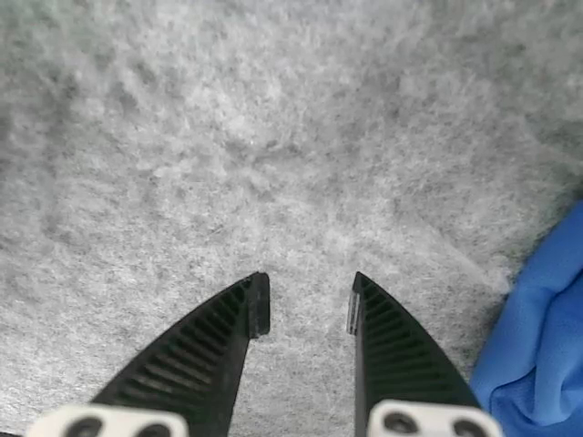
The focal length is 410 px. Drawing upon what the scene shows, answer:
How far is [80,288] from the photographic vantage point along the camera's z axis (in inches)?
6.89

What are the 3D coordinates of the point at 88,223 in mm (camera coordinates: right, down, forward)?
(-78, 2, 152)

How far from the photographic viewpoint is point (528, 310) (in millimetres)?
150

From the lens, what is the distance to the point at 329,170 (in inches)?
5.12

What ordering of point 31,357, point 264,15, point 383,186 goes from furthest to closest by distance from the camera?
point 31,357
point 383,186
point 264,15

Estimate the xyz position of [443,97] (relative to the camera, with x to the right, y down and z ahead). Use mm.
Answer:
(39, -33, 114)

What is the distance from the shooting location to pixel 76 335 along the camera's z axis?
0.645ft

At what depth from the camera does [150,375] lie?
3.36 inches

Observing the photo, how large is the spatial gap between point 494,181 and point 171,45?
103mm

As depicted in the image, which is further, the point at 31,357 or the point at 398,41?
the point at 31,357

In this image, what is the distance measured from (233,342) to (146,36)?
0.083 metres

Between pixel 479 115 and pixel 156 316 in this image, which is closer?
pixel 479 115

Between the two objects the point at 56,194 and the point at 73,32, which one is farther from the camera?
the point at 56,194

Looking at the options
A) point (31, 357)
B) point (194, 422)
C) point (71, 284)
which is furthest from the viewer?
point (31, 357)

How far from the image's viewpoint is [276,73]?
0.113 metres

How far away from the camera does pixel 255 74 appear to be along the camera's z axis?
11.3 centimetres

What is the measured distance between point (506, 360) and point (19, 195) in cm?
19.5

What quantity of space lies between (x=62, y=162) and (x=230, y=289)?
7.2 centimetres

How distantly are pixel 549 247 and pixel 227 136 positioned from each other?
108 millimetres

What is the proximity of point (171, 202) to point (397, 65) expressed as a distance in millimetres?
86

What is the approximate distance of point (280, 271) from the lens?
160 mm

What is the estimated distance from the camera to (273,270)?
160 mm

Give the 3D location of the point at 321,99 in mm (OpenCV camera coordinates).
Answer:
(6, -34, 116)
